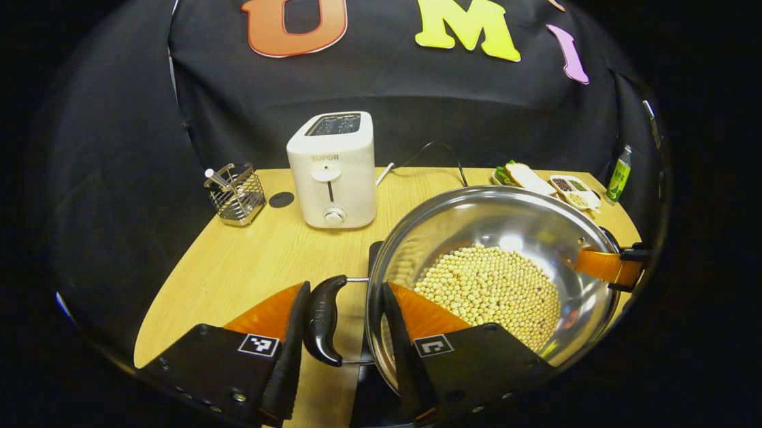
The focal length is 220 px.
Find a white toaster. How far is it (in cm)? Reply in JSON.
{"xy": [331, 157], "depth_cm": 25.6}
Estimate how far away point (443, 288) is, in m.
0.177
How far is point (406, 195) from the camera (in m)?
0.415
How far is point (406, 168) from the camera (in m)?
0.517
